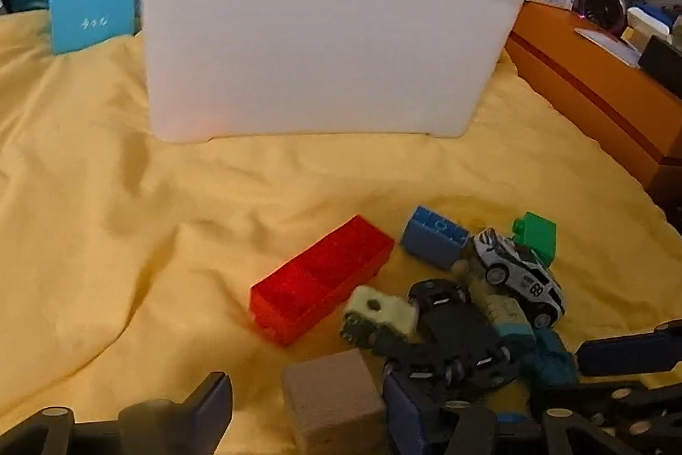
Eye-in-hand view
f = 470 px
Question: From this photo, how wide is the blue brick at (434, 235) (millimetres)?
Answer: I'd estimate 32 mm.

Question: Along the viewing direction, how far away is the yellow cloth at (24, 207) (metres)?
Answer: The yellow cloth at (24, 207) sits about 0.215 m away.

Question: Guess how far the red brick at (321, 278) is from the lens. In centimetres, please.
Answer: It's roughly 19.6 cm from the lens.

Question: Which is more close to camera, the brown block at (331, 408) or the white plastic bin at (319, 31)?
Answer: The brown block is closer to the camera.

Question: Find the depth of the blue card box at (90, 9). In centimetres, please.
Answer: The blue card box at (90, 9) sits about 33.5 cm away.

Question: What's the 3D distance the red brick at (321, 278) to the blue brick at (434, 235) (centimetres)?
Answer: It's about 6.8 cm.

